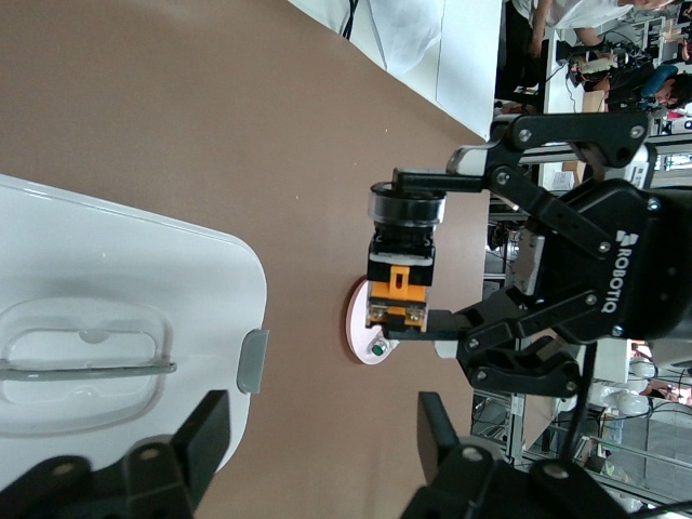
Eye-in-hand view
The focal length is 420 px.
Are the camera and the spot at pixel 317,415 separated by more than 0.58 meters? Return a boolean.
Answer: True
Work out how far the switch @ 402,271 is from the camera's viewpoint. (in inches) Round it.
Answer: 7 inches.
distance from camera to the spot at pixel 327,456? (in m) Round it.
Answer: 0.77 meters.
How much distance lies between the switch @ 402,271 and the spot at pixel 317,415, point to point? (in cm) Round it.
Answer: 62 centimeters.
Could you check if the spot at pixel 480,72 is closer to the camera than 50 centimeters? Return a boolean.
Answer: False
